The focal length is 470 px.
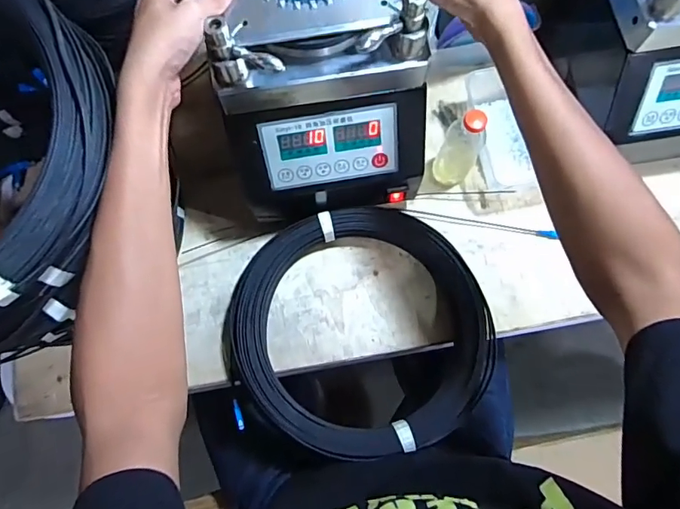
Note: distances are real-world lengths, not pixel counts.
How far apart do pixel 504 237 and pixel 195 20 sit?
18.50 inches

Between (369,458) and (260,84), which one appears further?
(369,458)

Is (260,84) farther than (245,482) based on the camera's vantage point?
No

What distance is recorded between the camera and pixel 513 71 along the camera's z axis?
0.389 meters

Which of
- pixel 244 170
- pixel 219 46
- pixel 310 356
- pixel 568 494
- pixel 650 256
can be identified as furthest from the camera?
pixel 310 356

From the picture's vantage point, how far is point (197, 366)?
624mm

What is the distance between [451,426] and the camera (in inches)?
22.81

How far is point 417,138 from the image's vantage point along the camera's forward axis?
553 millimetres

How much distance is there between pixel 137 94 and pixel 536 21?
0.551 meters

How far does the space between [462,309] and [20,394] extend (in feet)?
1.922

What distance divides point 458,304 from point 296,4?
39.3cm

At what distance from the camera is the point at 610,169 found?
373 mm

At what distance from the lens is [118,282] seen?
0.350 meters

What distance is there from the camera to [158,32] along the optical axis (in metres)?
0.379

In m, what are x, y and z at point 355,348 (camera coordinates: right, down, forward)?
(0.021, 0.126, 0.632)

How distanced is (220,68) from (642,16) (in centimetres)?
42.9

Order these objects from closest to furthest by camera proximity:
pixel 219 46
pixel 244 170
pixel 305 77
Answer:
1. pixel 219 46
2. pixel 305 77
3. pixel 244 170

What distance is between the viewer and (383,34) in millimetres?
430

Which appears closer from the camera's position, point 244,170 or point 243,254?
point 244,170

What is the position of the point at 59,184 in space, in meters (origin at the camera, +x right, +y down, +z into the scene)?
(-0.202, -0.051, 0.341)

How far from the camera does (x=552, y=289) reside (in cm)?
64.0

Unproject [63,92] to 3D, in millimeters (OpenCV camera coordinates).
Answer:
(-201, -118, 345)

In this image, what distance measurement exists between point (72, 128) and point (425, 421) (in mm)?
489
